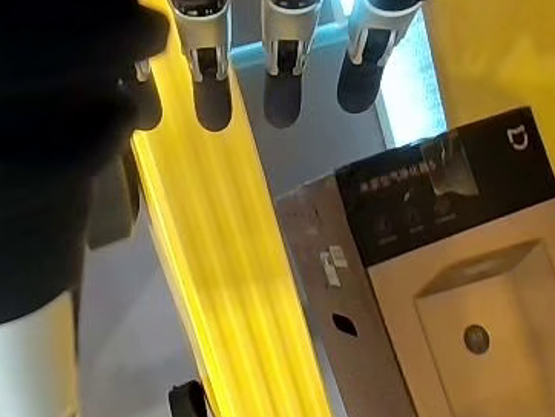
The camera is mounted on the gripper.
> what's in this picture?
Mechanical fingertips at the top edge, a long ribbed yellow object running down the middle, and a carton with a black printed band on the right.
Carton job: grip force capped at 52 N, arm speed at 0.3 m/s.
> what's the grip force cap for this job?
Grip force is capped at 52 N.
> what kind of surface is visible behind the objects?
A plain grey surface
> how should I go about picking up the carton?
Support it from opposite sides and don't squeeze hard, so the cardboard doesn't get crushed.
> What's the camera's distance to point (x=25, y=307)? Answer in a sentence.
Point (x=25, y=307) lies at roughly 7.2cm from the camera.
